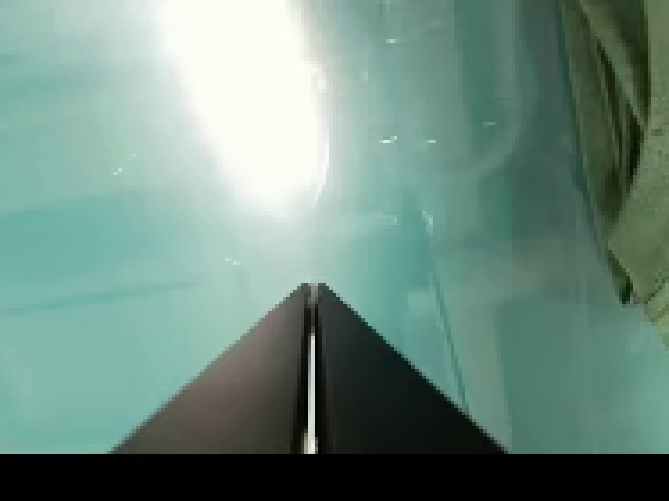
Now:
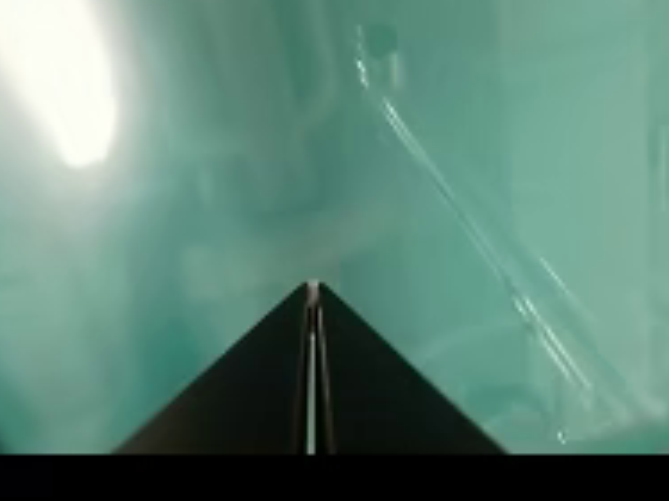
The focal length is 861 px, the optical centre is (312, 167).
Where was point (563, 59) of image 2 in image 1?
out of view
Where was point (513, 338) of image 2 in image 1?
out of view
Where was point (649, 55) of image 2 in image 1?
out of view
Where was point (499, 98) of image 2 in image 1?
out of view
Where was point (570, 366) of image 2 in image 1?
out of view
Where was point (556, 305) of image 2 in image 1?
out of view
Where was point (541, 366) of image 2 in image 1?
out of view
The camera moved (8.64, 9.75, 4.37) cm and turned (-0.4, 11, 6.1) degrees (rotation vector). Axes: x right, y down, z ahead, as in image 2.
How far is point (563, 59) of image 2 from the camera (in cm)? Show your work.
Same point in image 1: out of view, so can't triangulate
Estimated depth ≈ 33.0 cm
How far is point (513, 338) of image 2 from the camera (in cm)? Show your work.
Same point in image 1: out of view, so can't triangulate
Estimated depth ≈ 39.3 cm
